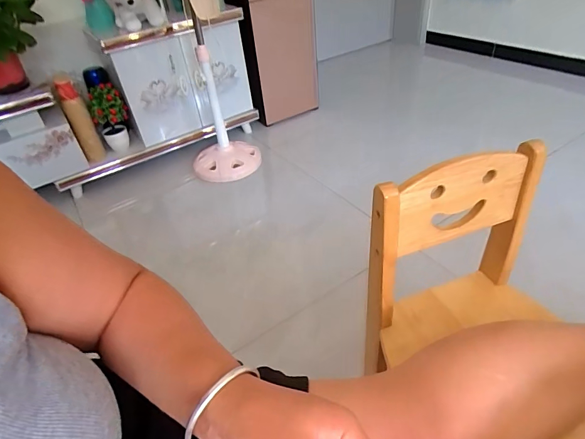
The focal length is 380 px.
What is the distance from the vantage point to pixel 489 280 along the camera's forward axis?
64.1 cm

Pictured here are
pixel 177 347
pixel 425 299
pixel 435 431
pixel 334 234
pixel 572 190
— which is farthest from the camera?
pixel 572 190

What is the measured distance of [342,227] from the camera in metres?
1.665

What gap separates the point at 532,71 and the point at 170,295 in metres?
2.210

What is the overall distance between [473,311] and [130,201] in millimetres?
1546

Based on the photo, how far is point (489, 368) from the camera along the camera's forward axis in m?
0.420

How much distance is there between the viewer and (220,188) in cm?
175.8

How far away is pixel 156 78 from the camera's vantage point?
1.371 m

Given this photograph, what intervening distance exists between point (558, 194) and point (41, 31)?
2.330 m

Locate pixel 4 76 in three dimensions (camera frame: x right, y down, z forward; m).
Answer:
(-0.924, -0.461, 1.208)

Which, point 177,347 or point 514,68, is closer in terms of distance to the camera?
point 177,347

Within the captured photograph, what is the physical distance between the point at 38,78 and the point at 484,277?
4.826 feet

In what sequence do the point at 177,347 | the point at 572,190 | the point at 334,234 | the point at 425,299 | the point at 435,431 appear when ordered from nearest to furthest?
1. the point at 177,347
2. the point at 435,431
3. the point at 425,299
4. the point at 334,234
5. the point at 572,190

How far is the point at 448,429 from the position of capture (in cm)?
37.0

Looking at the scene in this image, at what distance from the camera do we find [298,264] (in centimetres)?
182.2

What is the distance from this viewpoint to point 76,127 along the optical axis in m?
1.343

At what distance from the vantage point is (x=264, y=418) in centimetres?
22.8

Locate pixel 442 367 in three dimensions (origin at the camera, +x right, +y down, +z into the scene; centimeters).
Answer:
(16.8, 16.7, 42.2)

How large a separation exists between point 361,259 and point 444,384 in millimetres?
1298

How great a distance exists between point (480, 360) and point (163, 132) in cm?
139.9

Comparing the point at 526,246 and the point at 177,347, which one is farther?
the point at 526,246

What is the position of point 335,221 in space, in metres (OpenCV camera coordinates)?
(0.190, 0.010, 1.662)

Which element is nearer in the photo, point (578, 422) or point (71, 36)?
point (578, 422)
